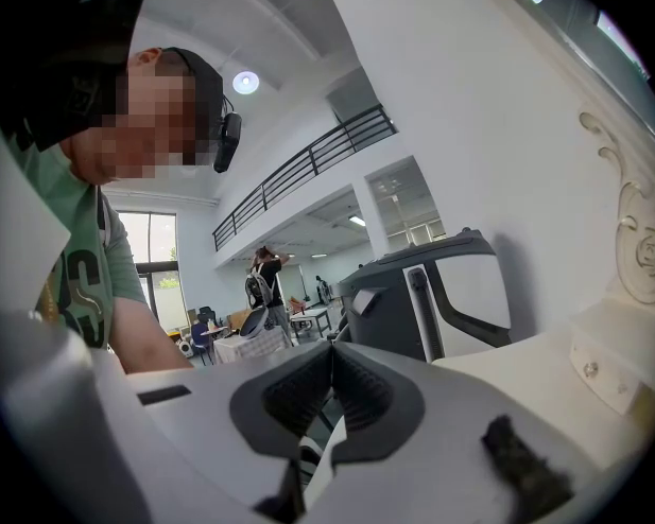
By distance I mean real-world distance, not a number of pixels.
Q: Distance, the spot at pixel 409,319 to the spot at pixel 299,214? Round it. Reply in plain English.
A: Around 3.0 m, point to point.
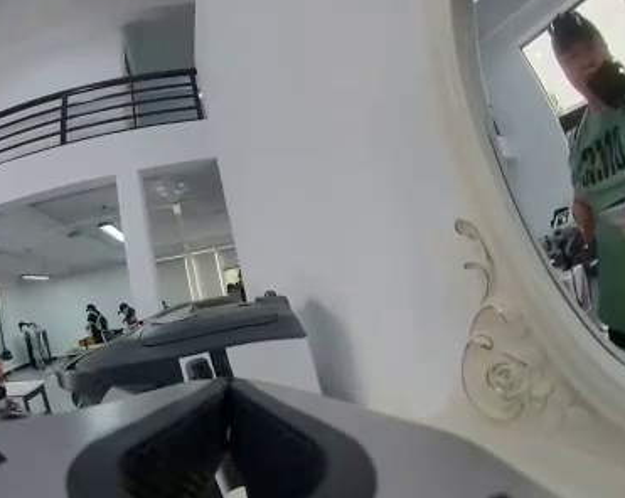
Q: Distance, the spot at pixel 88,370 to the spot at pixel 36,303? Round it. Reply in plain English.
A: Around 6.4 m, point to point.
